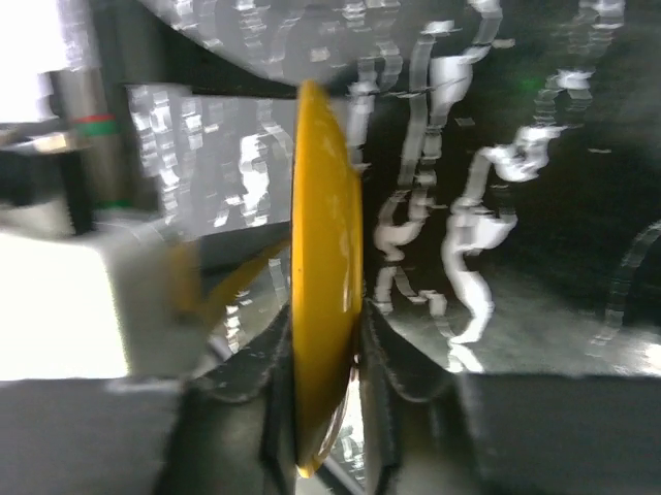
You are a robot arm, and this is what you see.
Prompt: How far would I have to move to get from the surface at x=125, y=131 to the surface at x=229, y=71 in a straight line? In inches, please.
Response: 2.2

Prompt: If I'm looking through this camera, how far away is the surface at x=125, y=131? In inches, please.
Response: 5.0

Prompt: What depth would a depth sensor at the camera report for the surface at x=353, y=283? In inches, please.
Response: 4.7

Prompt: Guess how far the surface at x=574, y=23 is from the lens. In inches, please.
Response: 4.9

